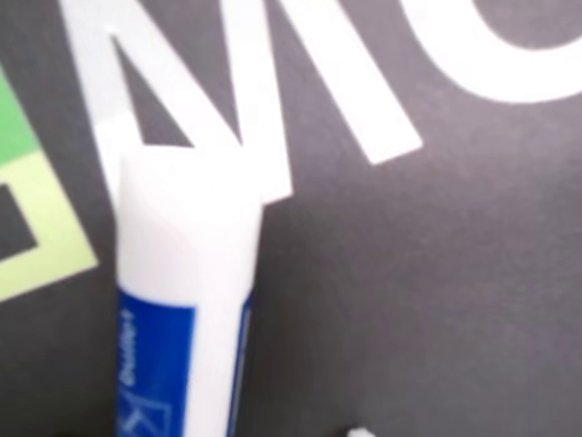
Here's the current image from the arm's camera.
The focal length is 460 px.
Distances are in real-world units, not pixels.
pixel (519, 164) → pixel (525, 108) length:
0.008 meters
pixel (85, 41) → pixel (87, 120) length:
0.011 meters
pixel (525, 95) → pixel (302, 156) length:
0.034 meters
pixel (519, 164) z distance from camera:
0.068 meters
pixel (302, 156) distance from viewpoint:
0.071 meters
sensor-to-pixel (85, 41) distance:
0.071 meters
pixel (525, 95) z distance from camera:
0.066 meters
